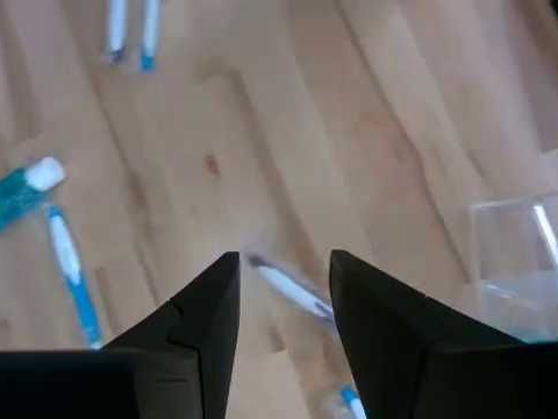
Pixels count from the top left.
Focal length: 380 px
How far is the surface at (x=533, y=232) from me, looking through this camera (centimeters)? Return JSON.
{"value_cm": 28.0}
How far is the loose toothbrush at (x=287, y=285) from me, looking through this camera (centimeters)? Return JSON.
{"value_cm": 28.7}
How far is the surface at (x=197, y=208) from me, looking through this camera (centimeters)? Return JSON.
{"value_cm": 30.2}
How far is the surface at (x=149, y=274) from me, looking through this camera (centimeters)? Return JSON.
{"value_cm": 30.3}
How far is the surface at (x=340, y=231) from me, looking through this camera (centimeters)? Return JSON.
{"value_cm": 29.2}
How far is the surface at (x=102, y=313) from me, looking through this camera (centimeters)? Return JSON.
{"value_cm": 30.5}
Looking at this photo, what's the depth of the surface at (x=298, y=90) (centimeters)? Return JSON.
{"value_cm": 30.0}
